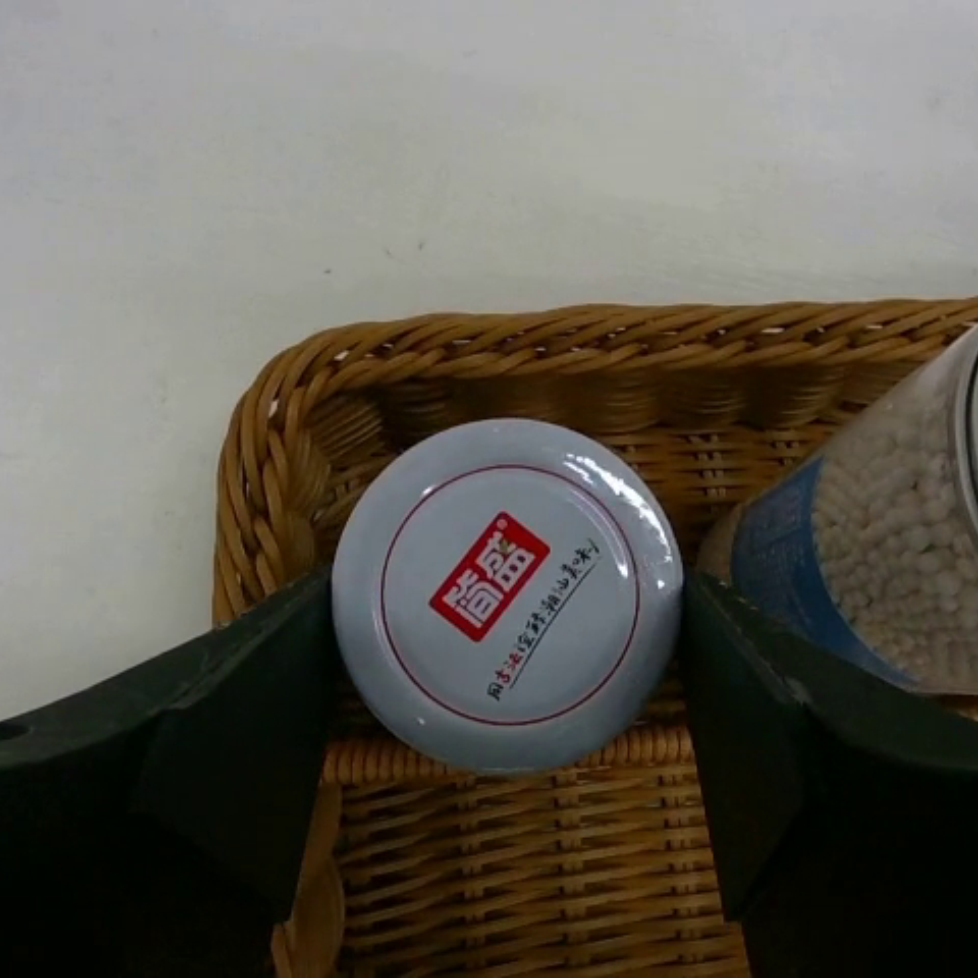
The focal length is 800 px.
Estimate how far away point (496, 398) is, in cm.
21.1
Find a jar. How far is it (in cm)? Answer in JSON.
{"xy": [506, 565], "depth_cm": 13.2}
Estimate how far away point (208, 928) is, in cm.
8.9
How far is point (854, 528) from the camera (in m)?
0.14
